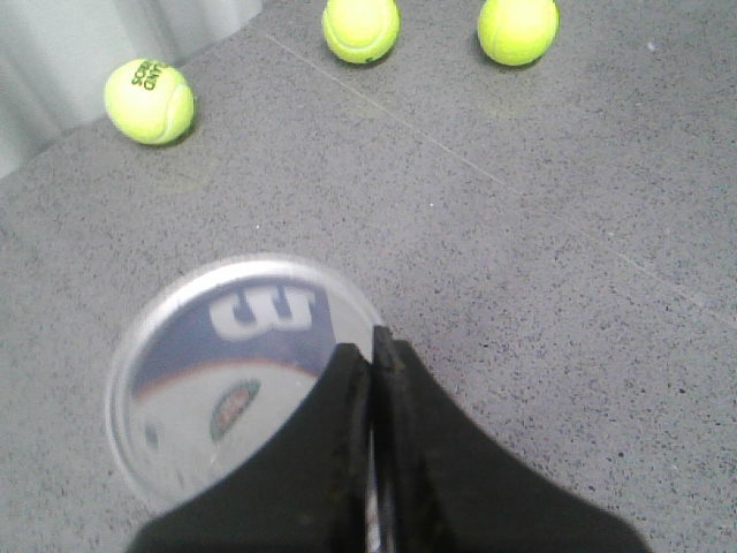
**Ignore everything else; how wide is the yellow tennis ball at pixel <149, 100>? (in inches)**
2.7 inches

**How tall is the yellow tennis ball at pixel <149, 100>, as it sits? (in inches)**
2.6 inches

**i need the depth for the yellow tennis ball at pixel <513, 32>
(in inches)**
18.7 inches

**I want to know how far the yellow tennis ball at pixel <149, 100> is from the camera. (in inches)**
17.5 inches

